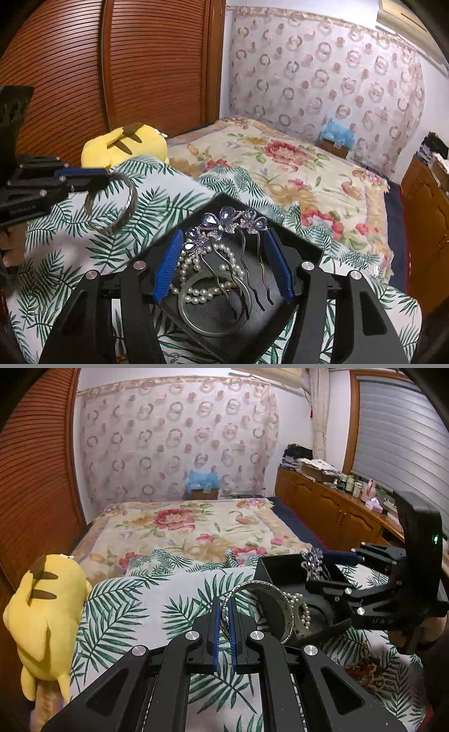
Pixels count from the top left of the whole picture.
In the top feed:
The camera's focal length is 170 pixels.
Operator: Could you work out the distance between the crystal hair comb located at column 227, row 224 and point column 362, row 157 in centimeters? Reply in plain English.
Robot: Somewhere around 200.4 centimeters.
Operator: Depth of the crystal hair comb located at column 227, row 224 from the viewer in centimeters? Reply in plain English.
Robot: 12.1 centimeters or so.
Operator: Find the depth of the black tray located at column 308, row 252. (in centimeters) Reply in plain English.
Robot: Roughly 14.2 centimeters from the viewpoint.
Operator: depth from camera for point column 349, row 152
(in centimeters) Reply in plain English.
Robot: It's about 148.9 centimeters away.
